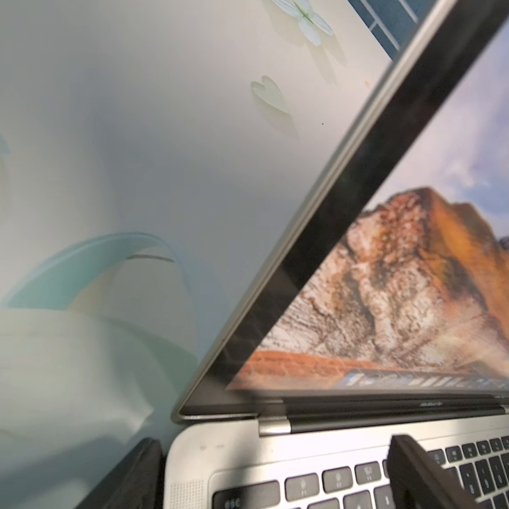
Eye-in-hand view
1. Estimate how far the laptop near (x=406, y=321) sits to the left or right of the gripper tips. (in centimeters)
4.2 to the right
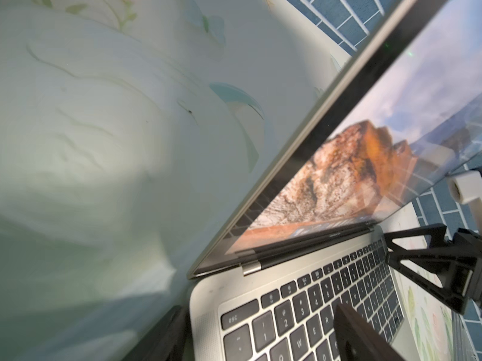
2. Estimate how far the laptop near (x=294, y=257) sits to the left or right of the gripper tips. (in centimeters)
2.5 to the right
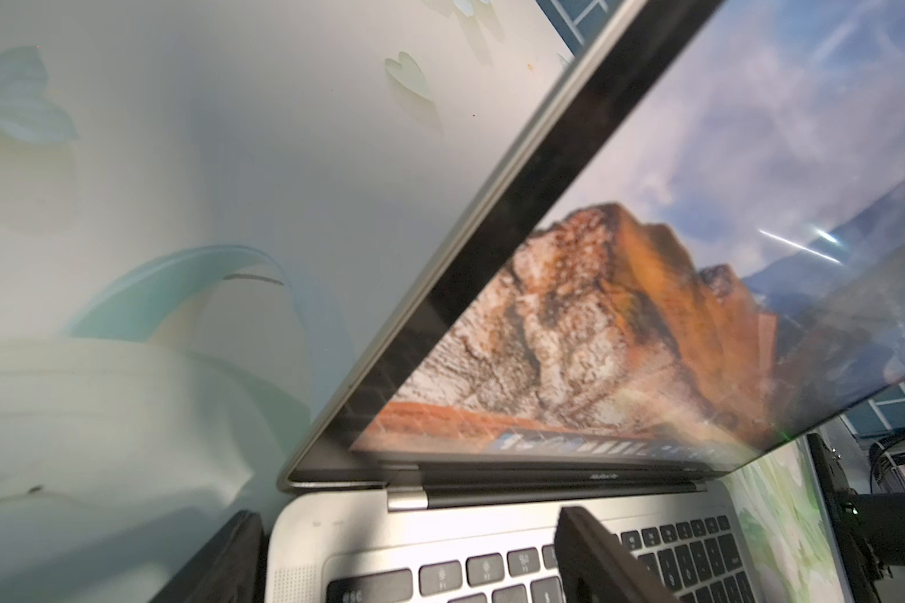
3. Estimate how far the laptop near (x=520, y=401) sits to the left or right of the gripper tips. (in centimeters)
2.9 to the right
